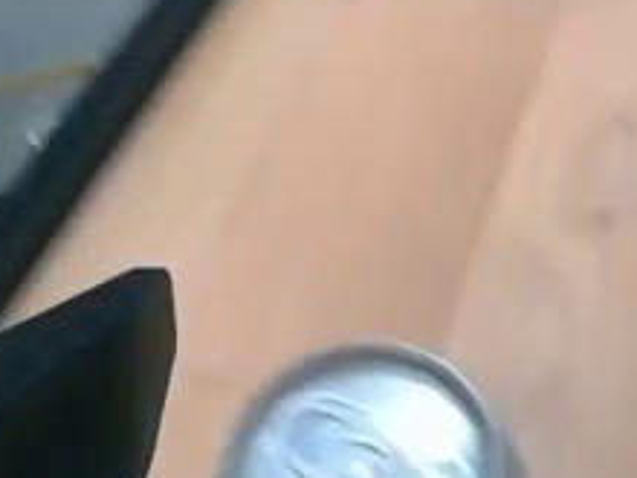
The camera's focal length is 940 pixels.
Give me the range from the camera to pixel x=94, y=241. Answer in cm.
37.6
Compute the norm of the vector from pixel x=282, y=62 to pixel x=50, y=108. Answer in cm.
131.9
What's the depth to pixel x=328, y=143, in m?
0.388
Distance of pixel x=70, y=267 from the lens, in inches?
14.6
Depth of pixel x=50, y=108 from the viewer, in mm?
1653
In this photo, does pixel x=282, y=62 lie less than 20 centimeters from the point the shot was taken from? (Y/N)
N.
